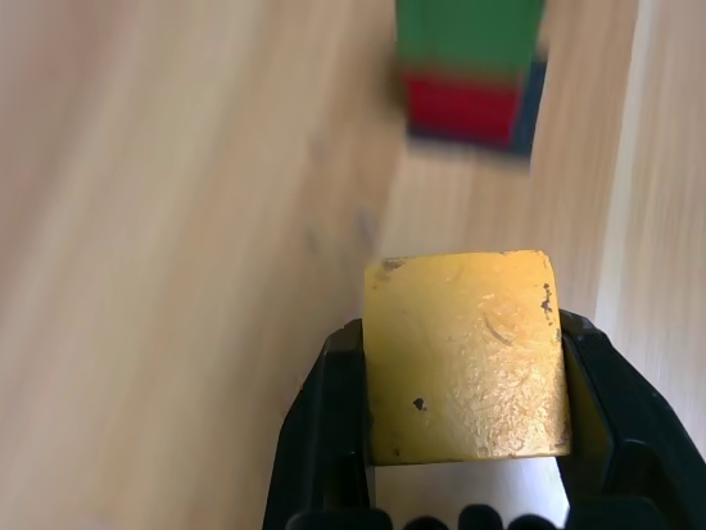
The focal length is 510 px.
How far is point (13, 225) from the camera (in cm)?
20.4
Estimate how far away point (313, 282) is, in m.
0.192
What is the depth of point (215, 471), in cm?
17.7
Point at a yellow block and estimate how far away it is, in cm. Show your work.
Pixel: (464, 354)
Opposite edges: (458, 254), (471, 460)
Span in the image = sqrt((471 - 458)^2 + (460 - 254)^2) = 206 px
True span ≈ 4.3 cm
Distance = focal length * true span / span in the image = 510 * 4.3 / 206 = 10.6 cm
